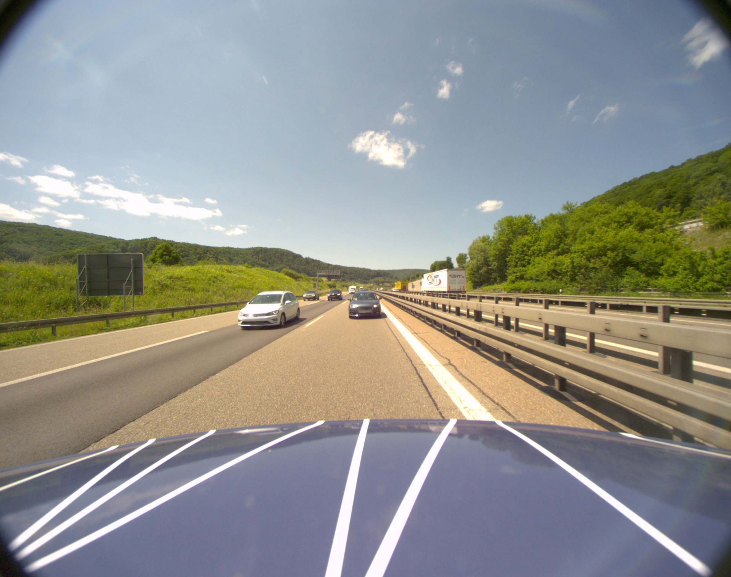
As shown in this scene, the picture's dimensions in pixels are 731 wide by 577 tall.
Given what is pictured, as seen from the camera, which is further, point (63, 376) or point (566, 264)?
point (566, 264)

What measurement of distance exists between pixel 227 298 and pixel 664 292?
39.1 metres

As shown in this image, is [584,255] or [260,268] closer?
[584,255]

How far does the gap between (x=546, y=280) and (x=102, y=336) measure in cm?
4116

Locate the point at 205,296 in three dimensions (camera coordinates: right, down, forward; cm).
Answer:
(-1548, 50, 2462)

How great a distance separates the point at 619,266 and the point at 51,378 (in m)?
35.5

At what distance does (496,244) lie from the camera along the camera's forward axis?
46.2 m

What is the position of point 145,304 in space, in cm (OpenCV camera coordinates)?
(-1534, 92, 1783)

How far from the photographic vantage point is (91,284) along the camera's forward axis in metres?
14.7

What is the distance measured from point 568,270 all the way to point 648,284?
8.04 meters

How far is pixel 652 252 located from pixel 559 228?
15872mm

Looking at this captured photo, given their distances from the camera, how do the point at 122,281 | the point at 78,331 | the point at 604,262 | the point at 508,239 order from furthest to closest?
the point at 508,239
the point at 604,262
the point at 122,281
the point at 78,331

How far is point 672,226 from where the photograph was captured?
2940 cm

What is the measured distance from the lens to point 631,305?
60.9 ft

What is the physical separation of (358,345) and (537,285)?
35.4m

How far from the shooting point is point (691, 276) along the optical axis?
1866 cm

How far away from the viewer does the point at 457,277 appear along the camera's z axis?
3223 centimetres

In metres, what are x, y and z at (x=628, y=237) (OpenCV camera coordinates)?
(24.08, -4.93, 23.62)

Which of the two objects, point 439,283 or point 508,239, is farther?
point 508,239

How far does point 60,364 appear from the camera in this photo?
6.49 m

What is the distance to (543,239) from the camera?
38624 mm

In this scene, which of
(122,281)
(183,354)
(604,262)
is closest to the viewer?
(183,354)

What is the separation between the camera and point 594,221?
3255cm
